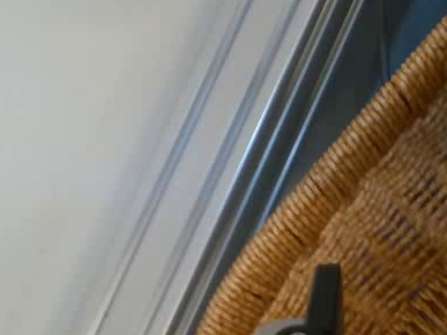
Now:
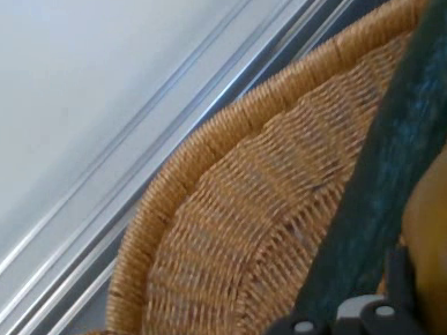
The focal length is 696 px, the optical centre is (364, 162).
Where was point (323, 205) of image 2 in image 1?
[432, 313]
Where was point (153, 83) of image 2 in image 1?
[141, 184]
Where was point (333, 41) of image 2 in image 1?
[392, 84]
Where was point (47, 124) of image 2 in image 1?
[19, 282]
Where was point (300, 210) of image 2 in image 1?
[401, 329]
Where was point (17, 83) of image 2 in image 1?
out of view
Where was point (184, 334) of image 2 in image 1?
out of view
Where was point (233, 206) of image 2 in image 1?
out of view
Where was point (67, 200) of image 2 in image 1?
out of view
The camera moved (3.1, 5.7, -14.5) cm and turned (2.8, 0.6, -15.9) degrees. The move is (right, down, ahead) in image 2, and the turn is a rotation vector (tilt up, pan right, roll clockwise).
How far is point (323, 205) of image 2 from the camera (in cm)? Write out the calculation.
Match in image 1: (432, 313)
Lens distortion: small
Corrected for the turn = (432, 313) rotated by (-2.8, -0.6, 15.9) degrees = (376, 361)
Shift in y = 361 - 205 = 156 px
Pixels from centre = 361 - 162 = 199 px
Depth = (focal length * move down - pixels from centre * move ahead) / shift = (696 * 5.7 - 199 * (-14.5)) / 156 = (3967.2 - (-2885.5)) / 156 = 6852.7 / 156 = 43.9 cm
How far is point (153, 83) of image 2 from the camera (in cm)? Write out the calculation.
Match in image 1: (141, 184)
Lens distortion: small
Corrected for the turn = (141, 184) rotated by (-2.8, -0.6, 15.9) degrees = (131, 155)
Shift in y = 155 - 83 = 72 px
Pixels from centre = 155 - 162 = -7 px
Depth = (focal length * move down - pixels from centre * move ahead) / shift = (696 * 5.7 - (-7) * (-14.5)) / 72 = (3967.2 - 101.5) / 72 = 3865.7 / 72 = 53.7 cm
